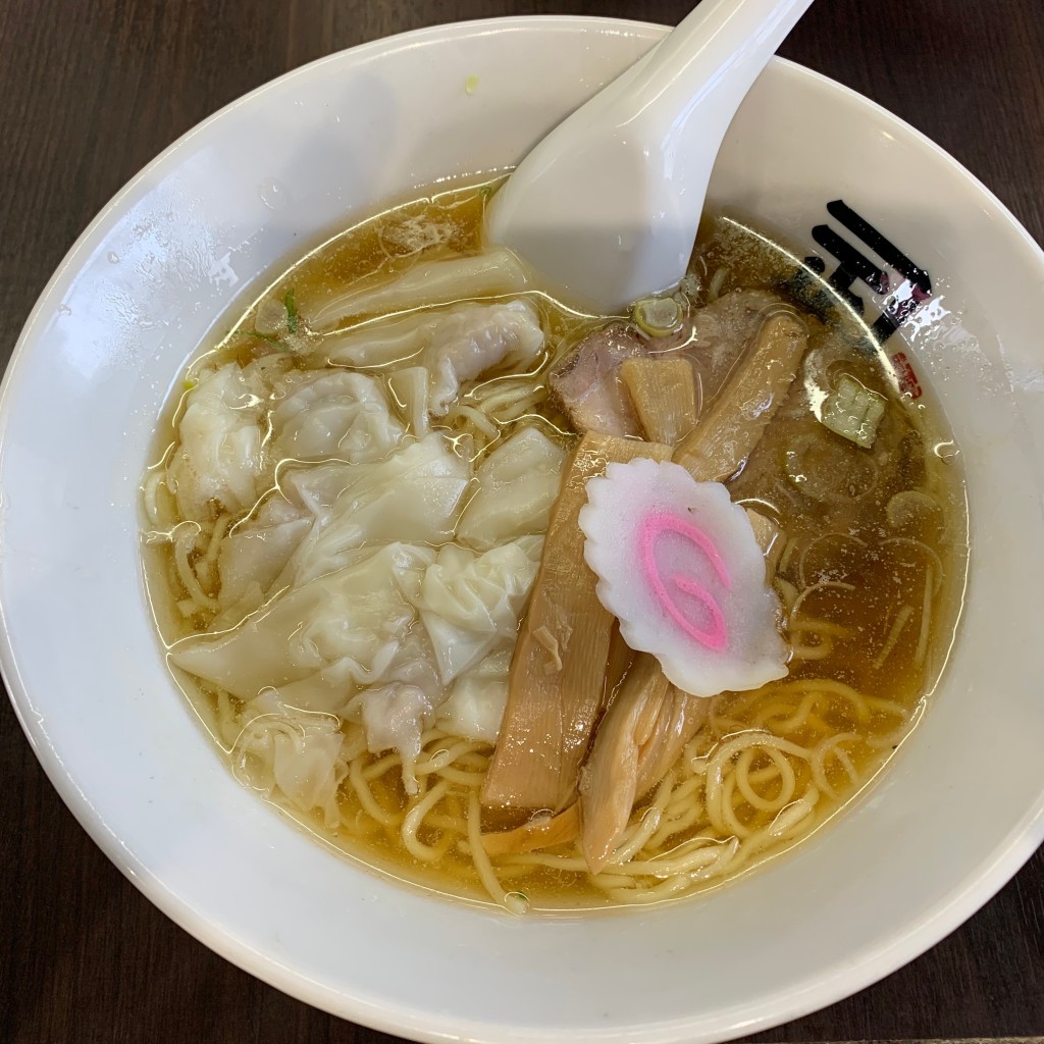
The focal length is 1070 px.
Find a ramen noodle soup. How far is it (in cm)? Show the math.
Position in the image: (550, 562)
Edge pixels: (148, 518), (956, 599)
Size in the image = √((956 - 148)² + (599 - 518)²) = 812 px
Real size ≈ 16.3 cm
Distance = focal length · real size / size in the image = 1070 · 16.3 / 812 = 21.5 cm
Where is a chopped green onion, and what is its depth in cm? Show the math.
Position in the image: (853, 411)
Edge pixels: (837, 381), (871, 446)
Size in the image = √((871 - 837)² + (446 - 381)²) = 73 px
Real size ≈ 1.6 cm
Distance = focal length · real size / size in the image = 1070 · 1.6 / 73 = 23.5 cm
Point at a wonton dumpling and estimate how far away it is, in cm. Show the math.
Position in the image: (317, 627)
Edge pixels: (190, 673), (432, 561)
Size in the image = √((432 - 190)² + (673 - 561)²) = 267 px
Real size ≈ 5.2 cm
Distance = focal length · real size / size in the image = 1070 · 5.2 / 267 = 20.8 cm
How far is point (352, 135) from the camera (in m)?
0.23
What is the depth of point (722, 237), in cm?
24.5
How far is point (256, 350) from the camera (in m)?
0.23
